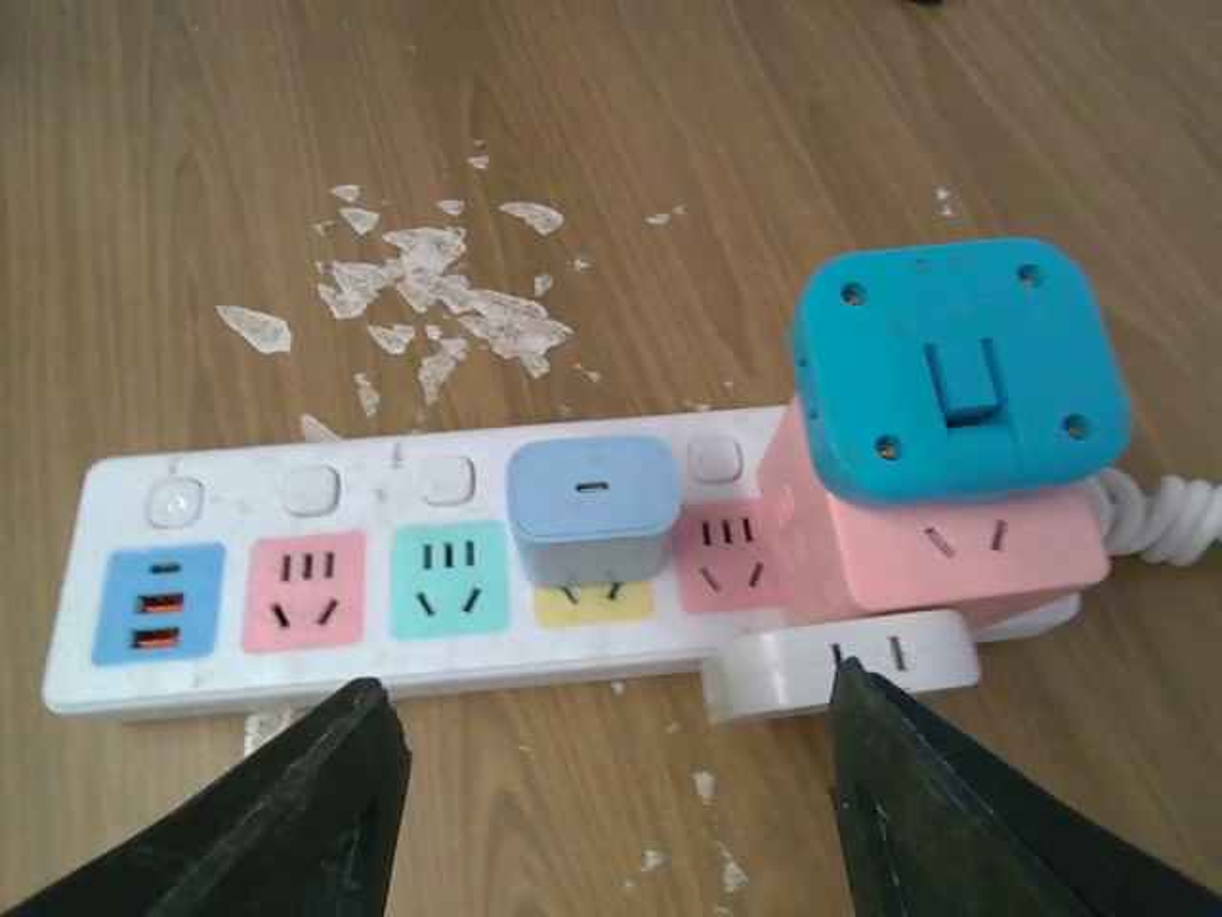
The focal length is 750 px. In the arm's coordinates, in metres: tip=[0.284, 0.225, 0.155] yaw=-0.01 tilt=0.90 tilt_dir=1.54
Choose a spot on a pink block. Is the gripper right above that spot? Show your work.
Pink block: pixel (936, 545)
Where the gripper would land: (606, 774)
Error right in the image ≈ 0.073 m
Error up in the image ≈ 0.042 m
Image right, in the arm's axes = (cos(yaw), sin(yaw)) = (cos(-0.01), sin(-0.01)) = (1.000, -0.010)
Image up, in the arm's axes = (-sin(yaw), cos(yaw)) = (0.010, 1.000)
Move = error right × image right + error up × image up = 0.073 × (1.000, -0.010) + 0.042 × (0.010, 1.000) = (0.073, 0.041) m
Goal = tip + move = (0.284, 0.225) + (0.073, 0.041) = (0.357, 0.266) m
Distance to move = √(0.073² + 0.041²) = 0.084 m
Lined up (within 0.02 m)? 0.084 ≥ 0.02, so no
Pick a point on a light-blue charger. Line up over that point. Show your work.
Light-blue charger: pixel (589, 507)
Where the gripper would land: (606, 774)
Error right in the image ≈ -0.005 m
Error up in the image ≈ 0.057 m
Image right, in the arm's axes = (cos(yaw), sin(yaw)) = (cos(-0.01), sin(-0.01)) = (1.000, -0.010)
Image up, in the arm's axes = (-sin(yaw), cos(yaw)) = (0.010, 1.000)
Move = error right × image right + error up × image up = -0.005 × (1.000, -0.010) + 0.057 × (0.010, 1.000) = (-0.004, 0.057) m
Goal = tip + move = (0.284, 0.225) + (-0.004, 0.057) = (0.280, 0.282) m
Distance to move = √((-0.004)² + 0.057²) = 0.057 m
Lined up before the move (within 0.02 m)? 0.057 ≥ 0.02, so no
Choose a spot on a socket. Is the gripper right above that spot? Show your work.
Socket: pixel (478, 660)
Where the gripper would land: (606, 774)
Error right in the image ≈ -0.036 m
Error up in the image ≈ 0.029 m
Image right, in the arm's axes = (cos(yaw), sin(yaw)) = (cos(-0.01), sin(-0.01)) = (1.000, -0.010)
Image up, in the arm's axes = (-sin(yaw), cos(yaw)) = (0.010, 1.000)
Move = error right × image right + error up × image up = -0.036 × (1.000, -0.010) + 0.029 × (0.010, 1.000) = (-0.036, 0.029) m
Goal = tip + move = (0.284, 0.225) + (-0.036, 0.029) = (0.248, 0.254) m
Distance to move = √((-0.036)² + 0.029²) = 0.046 m
Lined up (within 0.02 m)? 0.046 ≥ 0.02, so no
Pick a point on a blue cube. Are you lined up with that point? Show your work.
Blue cube: pixel (955, 375)
Where the gripper would land: (606, 774)
Error right in the image ≈ 0.073 m
Error up in the image ≈ 0.072 m
Image right, in the arm's axes = (cos(yaw), sin(yaw)) = (cos(-0.01), sin(-0.01)) = (1.000, -0.010)
Image up, in the arm's axes = (-sin(yaw), cos(yaw)) = (0.010, 1.000)
Move = error right × image right + error up × image up = 0.073 × (1.000, -0.010) + 0.072 × (0.010, 1.000) = (0.074, 0.071) m
Goal = tip + move = (0.284, 0.225) + (0.074, 0.071) = (0.358, 0.296) m
Distance to move = √(0.074² + 0.071²) = 0.103 m
Lined up (within 0.02 m)? 0.103 ≥ 0.02, so no
